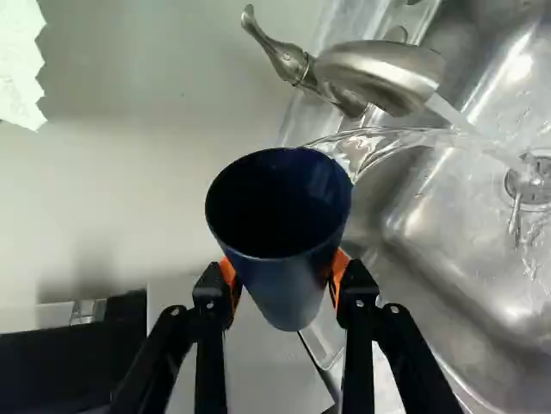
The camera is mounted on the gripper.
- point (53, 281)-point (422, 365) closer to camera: Point (422, 365).
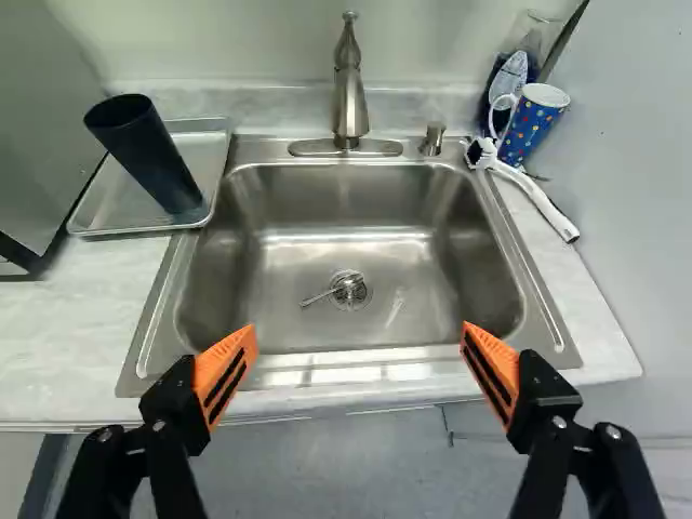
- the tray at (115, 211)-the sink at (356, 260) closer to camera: The tray.
